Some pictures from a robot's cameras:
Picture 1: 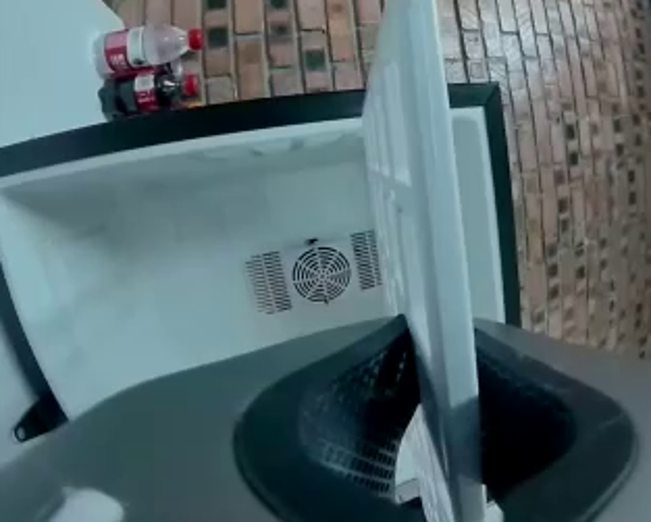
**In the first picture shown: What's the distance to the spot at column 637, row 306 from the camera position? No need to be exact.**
33 in

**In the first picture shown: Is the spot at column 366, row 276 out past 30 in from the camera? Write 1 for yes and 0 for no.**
0

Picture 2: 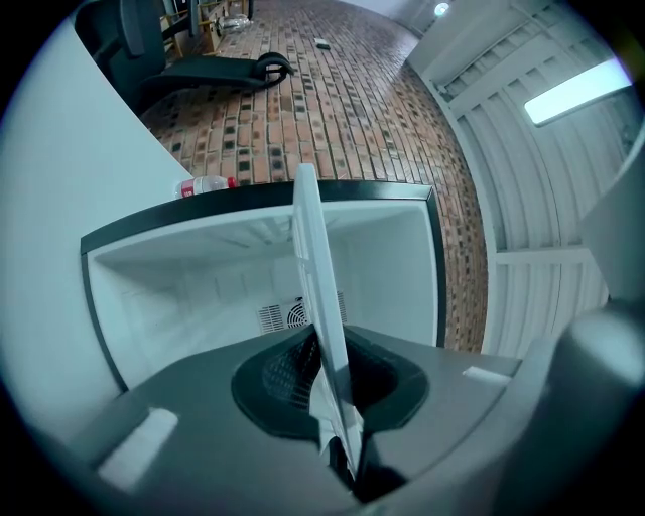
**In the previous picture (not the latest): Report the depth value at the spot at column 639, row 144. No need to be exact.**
25 in

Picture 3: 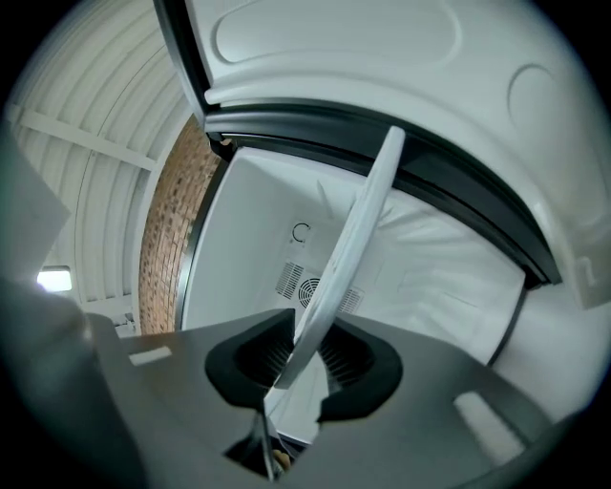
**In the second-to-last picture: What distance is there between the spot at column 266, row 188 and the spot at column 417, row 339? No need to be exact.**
10 in

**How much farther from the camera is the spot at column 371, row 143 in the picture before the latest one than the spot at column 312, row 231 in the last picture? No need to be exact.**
10 in

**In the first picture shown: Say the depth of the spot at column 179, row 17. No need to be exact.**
18 in

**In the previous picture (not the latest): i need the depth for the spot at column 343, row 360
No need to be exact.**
3 in

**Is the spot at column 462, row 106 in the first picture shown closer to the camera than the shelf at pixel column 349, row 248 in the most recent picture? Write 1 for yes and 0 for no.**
0

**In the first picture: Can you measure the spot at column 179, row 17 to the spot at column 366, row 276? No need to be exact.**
22 in

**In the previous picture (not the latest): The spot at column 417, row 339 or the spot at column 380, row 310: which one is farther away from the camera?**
the spot at column 380, row 310

